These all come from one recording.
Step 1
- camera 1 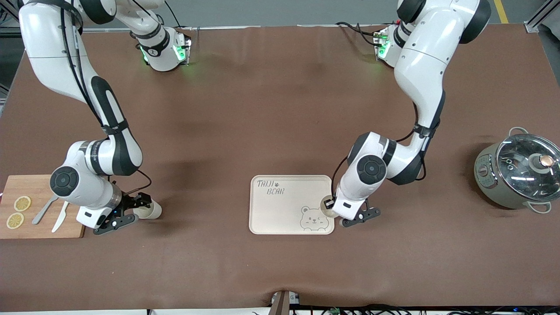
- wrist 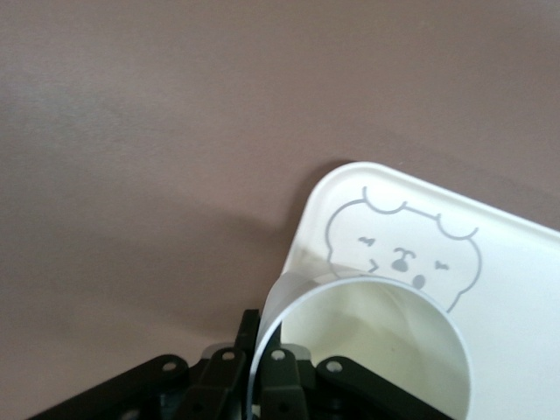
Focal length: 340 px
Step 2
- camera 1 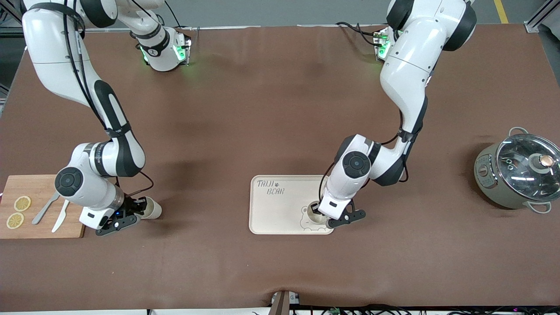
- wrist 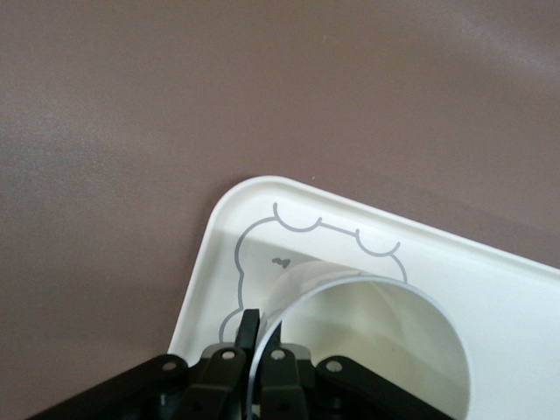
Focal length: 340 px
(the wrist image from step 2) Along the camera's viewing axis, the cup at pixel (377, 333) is 18cm out.
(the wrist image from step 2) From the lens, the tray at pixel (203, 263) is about 18cm away.
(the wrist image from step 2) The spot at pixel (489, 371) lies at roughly 21cm from the camera.
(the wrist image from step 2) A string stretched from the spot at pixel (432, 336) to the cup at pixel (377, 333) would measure 4cm.
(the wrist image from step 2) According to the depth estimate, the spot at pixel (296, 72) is 19cm from the camera.
